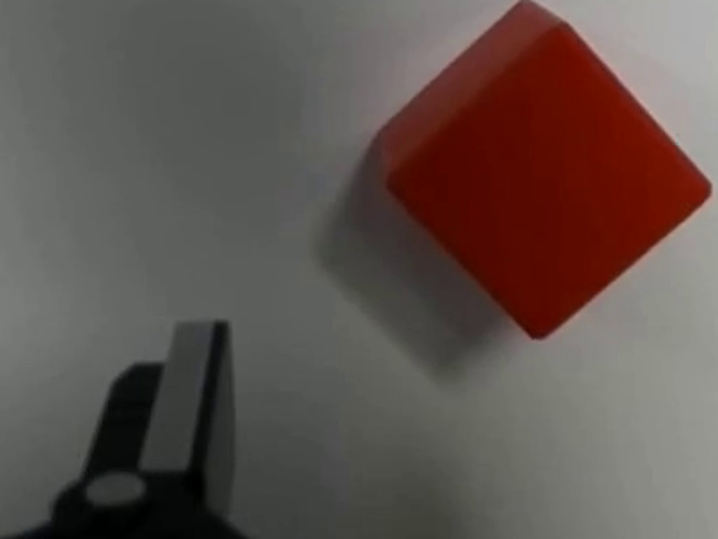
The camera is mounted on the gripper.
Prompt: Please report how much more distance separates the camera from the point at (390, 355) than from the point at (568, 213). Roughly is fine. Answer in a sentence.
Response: Taking the point at (568, 213) as the reference, the point at (390, 355) is farther away by 0.06 m.

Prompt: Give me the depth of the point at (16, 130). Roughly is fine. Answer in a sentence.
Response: The estimated depth of the point at (16, 130) from the camera is 0.29 m.

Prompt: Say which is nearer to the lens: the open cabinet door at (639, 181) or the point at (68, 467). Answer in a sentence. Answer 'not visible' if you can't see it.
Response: not visible

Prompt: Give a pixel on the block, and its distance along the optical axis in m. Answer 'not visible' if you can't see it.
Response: (550, 181), 0.25 m

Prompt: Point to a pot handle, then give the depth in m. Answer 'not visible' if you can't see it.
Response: not visible

